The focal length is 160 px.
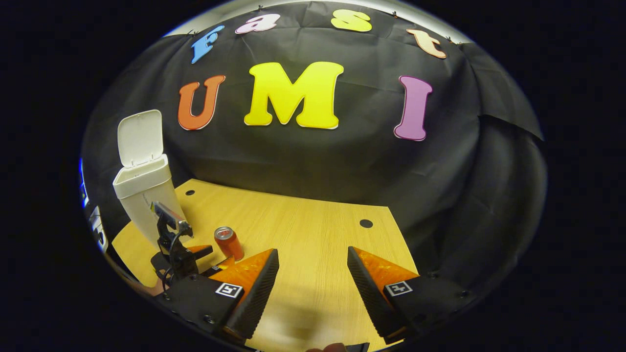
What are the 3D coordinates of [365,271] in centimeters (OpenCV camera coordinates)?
(3.9, 7.8, 9.7)

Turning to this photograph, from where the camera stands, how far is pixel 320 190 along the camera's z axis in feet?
2.223

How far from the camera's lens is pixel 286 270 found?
1.173 feet

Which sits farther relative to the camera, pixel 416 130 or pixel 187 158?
pixel 187 158

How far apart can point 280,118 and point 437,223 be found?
3.555 ft

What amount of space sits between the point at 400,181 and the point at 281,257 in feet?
1.904

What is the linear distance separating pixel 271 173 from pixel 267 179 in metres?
0.042

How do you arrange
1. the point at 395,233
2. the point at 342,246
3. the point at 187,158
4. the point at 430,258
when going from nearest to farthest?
the point at 342,246, the point at 395,233, the point at 187,158, the point at 430,258

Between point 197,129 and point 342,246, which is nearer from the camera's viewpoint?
point 342,246

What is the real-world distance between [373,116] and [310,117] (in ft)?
0.754

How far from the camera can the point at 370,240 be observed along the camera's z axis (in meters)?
0.492

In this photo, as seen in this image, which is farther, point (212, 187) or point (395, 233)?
point (212, 187)

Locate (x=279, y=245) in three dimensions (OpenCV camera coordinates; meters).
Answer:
(-0.108, 0.227, 0.442)

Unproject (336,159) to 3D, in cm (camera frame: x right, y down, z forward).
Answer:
(8.5, -9.4, 58.9)

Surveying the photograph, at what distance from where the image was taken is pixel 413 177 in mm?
604

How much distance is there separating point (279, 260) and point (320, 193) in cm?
37.8

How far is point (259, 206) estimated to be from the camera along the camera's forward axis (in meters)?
0.621

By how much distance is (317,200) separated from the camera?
71.4cm

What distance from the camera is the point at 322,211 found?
636mm

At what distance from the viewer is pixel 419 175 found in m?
0.595

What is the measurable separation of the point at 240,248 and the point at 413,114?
78.7 cm

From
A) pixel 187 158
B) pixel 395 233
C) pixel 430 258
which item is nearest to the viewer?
pixel 395 233

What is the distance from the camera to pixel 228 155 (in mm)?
603
